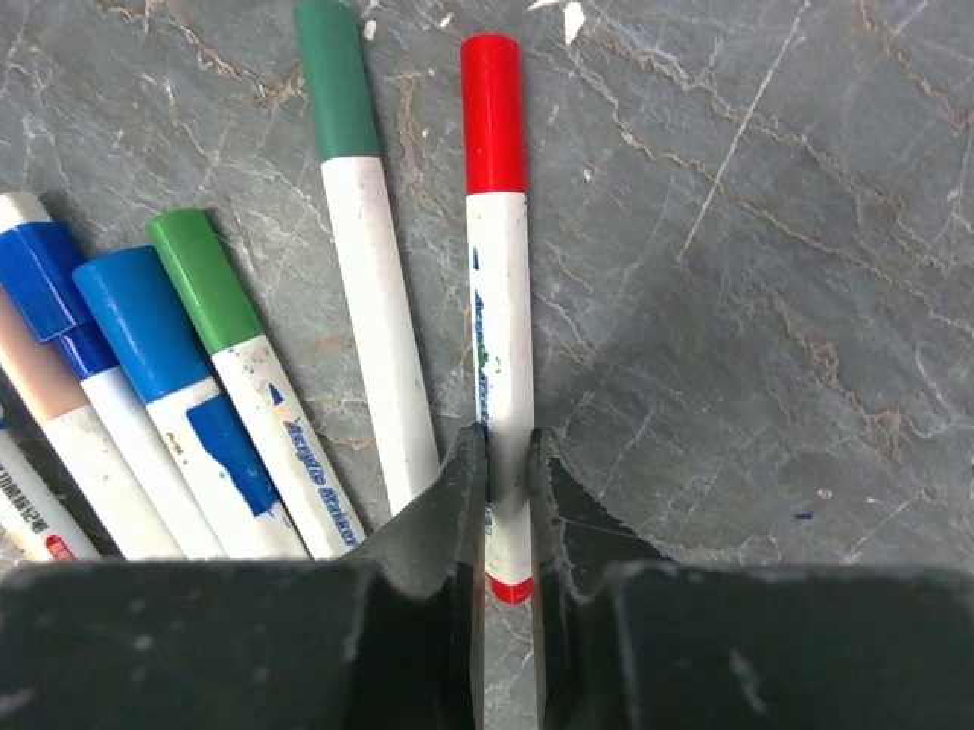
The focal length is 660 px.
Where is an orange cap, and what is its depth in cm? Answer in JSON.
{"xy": [31, 361], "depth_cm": 14.0}
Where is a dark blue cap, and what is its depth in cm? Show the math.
Pixel: (130, 295)
Endpoints: (109, 254), (176, 389)
Size in pixels = √((176 − 109)² + (389 − 254)²) = 151 px
Physical size ≈ 3.0 cm
Distance from the camera = focal length × physical size / size in pixels = 660 × 3.0 / 151 = 13.1 cm
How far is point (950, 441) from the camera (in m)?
0.156
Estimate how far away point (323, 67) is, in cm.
13.2
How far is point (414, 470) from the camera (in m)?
0.147
